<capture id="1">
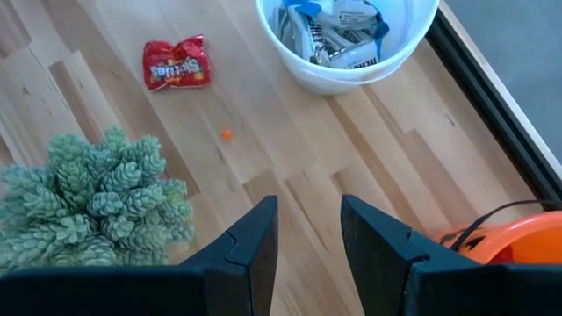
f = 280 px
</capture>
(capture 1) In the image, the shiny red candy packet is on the left.
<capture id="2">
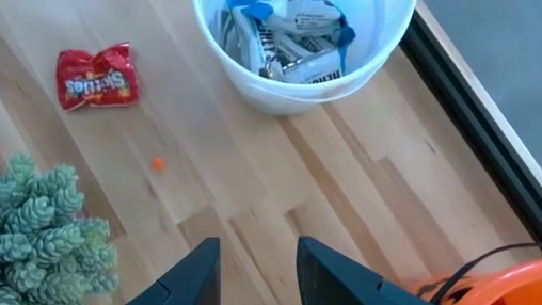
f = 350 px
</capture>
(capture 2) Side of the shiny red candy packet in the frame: left.
